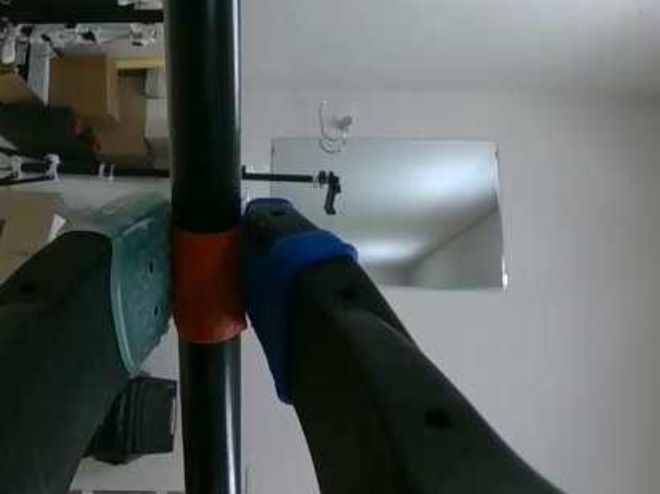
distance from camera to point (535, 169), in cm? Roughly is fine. 262
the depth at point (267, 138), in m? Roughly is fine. 2.65
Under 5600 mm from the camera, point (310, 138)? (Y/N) Y
